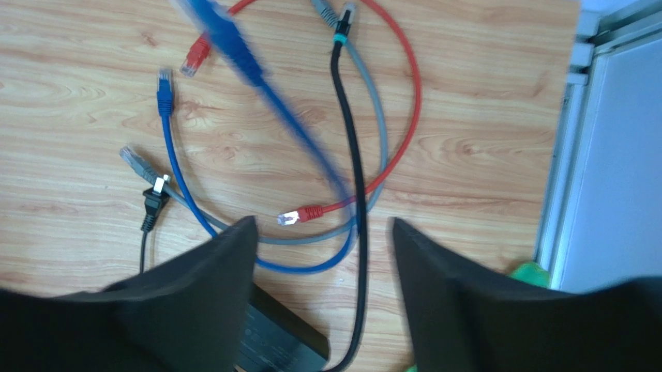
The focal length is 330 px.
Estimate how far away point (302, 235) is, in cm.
33.5
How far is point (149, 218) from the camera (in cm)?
32.2
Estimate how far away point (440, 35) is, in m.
0.318
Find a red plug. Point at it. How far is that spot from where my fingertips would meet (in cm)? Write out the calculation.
Where the fingertips would meet: at (325, 223), depth ≈ 14.9 cm
Red plug: at (198, 52), depth ≈ 31.0 cm
Forward = object depth − fingertip depth = 31.0 − 14.9 = 16.1 cm
Right of the fingertips ≈ -11.9 cm
Down from the fingertips ≈ -14.1 cm
Total distance = √(forward² + right² + down²) = √(16.1² + (-11.9)² + (-14.1)²) = 24.5 cm
